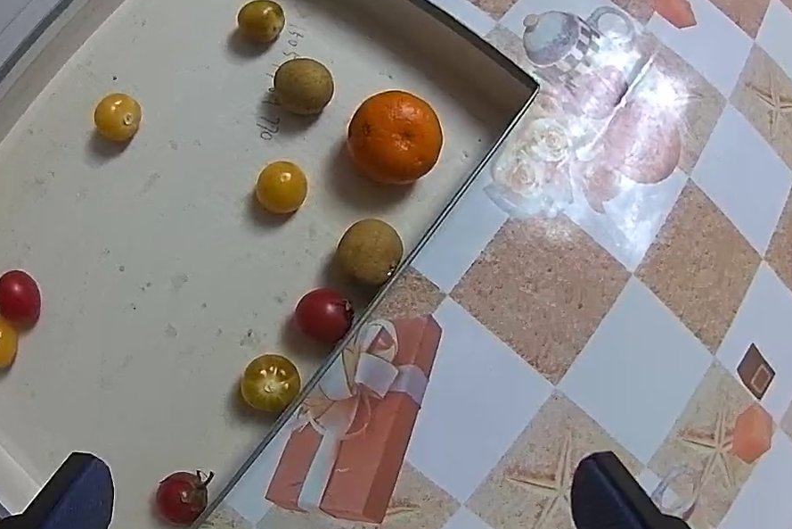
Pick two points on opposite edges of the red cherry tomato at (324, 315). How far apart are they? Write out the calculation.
Physical size ~ 2.3 cm
Edge pixels: (299, 300), (348, 330)
Size in the image = sqrt((348 - 299)**2 + (330 - 300)**2) = 57 px
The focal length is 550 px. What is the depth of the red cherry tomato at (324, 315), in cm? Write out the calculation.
Distance = focal length * physical size / size in the image = 550 * 2.3 / 57 = 22.2 cm
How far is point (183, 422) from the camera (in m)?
0.23
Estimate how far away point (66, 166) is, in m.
0.24
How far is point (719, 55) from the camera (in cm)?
24.8
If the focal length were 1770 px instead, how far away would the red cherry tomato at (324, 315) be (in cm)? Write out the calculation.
Distance = focal length * physical size / size in the image = 1770 * 2.3 / 57 = 71.4 cm
